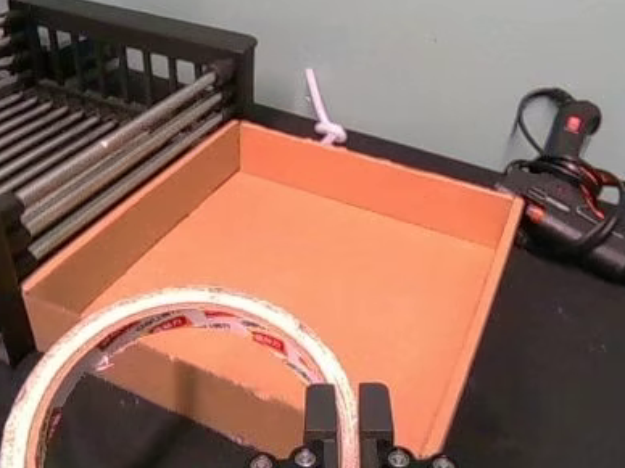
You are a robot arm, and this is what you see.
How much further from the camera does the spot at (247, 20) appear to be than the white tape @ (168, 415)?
0.238 m

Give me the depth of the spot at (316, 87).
0.520 m

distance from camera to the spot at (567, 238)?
0.372 m

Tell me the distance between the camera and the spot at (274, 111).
0.539 m

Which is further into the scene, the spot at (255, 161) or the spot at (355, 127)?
the spot at (355, 127)

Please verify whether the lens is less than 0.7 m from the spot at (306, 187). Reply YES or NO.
YES

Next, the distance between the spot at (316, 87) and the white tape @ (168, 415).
0.315 m

